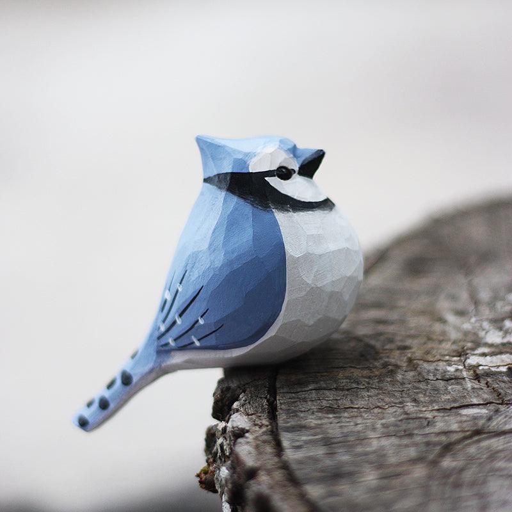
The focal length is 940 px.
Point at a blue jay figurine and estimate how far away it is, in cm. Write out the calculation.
Location: (246, 271)
Edge pixels: (87, 430), (322, 151)
Apparent span = √((322 - 87)² + (430 - 151)²) = 365 px
Physical span ≈ 10.0 cm
Depth = focal length × physical span / apparent span = 940 × 10.0 / 365 = 25.8 cm
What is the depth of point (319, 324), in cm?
25.9
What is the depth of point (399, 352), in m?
0.279
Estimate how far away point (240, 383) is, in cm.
26.0
